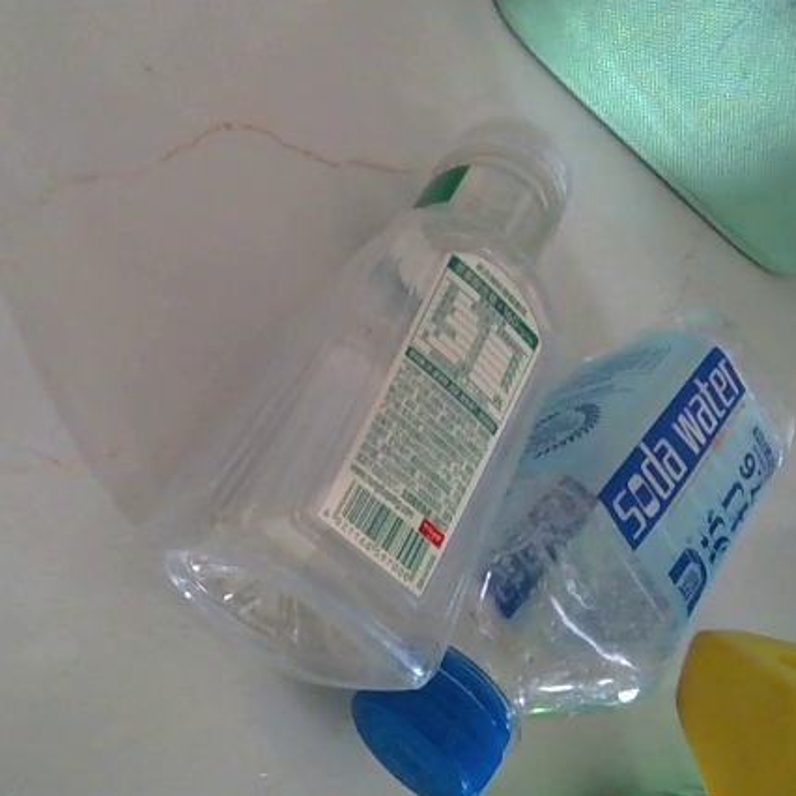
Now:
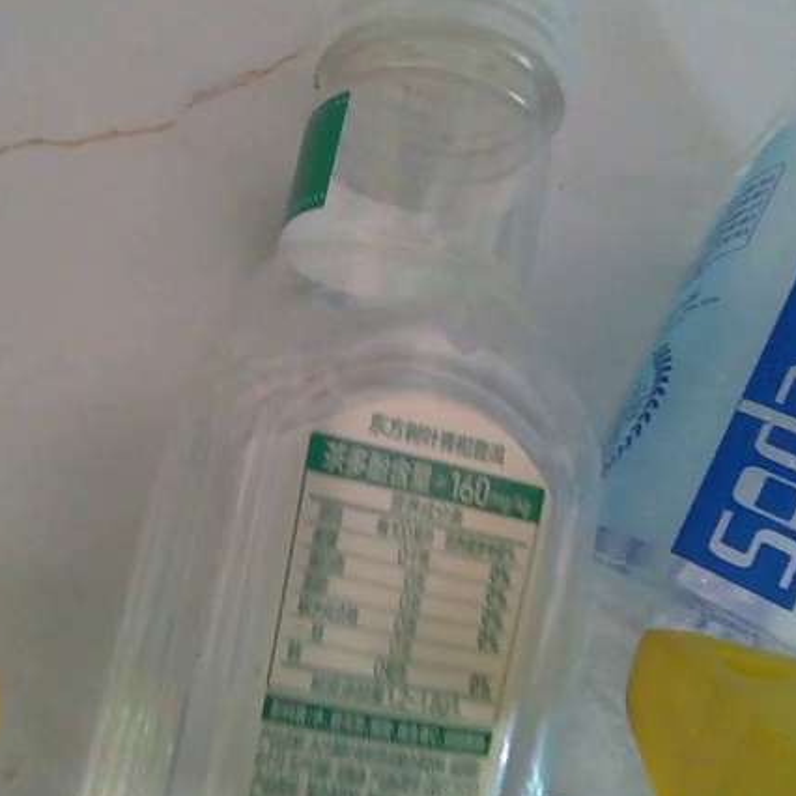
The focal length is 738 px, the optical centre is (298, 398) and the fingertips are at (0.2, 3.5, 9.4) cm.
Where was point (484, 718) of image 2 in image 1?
[497, 417]
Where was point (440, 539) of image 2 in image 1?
[495, 327]
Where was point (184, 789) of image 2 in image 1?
[363, 363]
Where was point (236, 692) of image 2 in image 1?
[397, 336]
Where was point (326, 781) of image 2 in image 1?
[425, 398]
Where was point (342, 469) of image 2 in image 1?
[462, 275]
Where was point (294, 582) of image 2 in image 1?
[432, 306]
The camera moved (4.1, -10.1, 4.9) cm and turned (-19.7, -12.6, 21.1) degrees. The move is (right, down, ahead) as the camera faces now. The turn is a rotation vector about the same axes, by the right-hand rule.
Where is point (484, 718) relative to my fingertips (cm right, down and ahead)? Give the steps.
Match in image 1: (497, 417)
Lens distortion: small
Corrected for the turn = (497, 417) rotated by (19.7, 12.6, -21.1) degrees = (646, 28)
Disparity in y = 28 - 718 = -690 px
Pixels from centre = 28 - 398 = -370 px
Depth = (focal length * move down - pixels from centre * move ahead) / disparity = (738 * (-10.1) - (-370) * 4.9) / (-690) = (-7453.8 - (-1813)) / (-690) = -5640.8 / (-690) = 8.2 cm
Right of the camera = (x - centre x) * depth / focal length = (484 - 298) * 8.2 / 738 = 2.1 cm
Down from the camera = (y - centre y) * depth / focal length = (718 - 398) * 8.2 / 738 = 3.6 cm
From the fingertips = (right, down, depth) - fingertips = (2.1, 3.6, 8.2) - (0.2, 3.5, 9.4) = (1.9, 0.1, -1.2) cm
Between the fingers? yes
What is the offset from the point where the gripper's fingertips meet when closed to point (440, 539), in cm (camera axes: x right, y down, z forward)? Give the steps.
Match in image 1: (495, 327)
Lens distortion: small
Corrected for the turn = (495, 327) rotated by (19.7, 12.6, -21.1) degrees = (616, -83)
Disparity in y = -83 - 539 = -622 px
Pixels from centre = -83 - 398 = -481 px
Depth = (focal length * move down - pixels from centre * move ahead) / disparity = (738 * (-10.1) - (-481) * 4.9) / (-622) = (-7453.8 - (-2356.9)) / (-622) = -5096.9 / (-622) = 8.2 cm
Right of the camera = (x - centre x) * depth / focal length = (440 - 298) * 8.2 / 738 = 1.6 cm
Down from the camera = (y - centre y) * depth / focal length = (539 - 398) * 8.2 / 738 = 1.6 cm
From the fingertips = (right, down, depth) - fingertips = (1.6, 1.6, 8.2) - (0.2, 3.5, 9.4) = (1.4, -1.9, -1.2) cm
Between the fingers? no
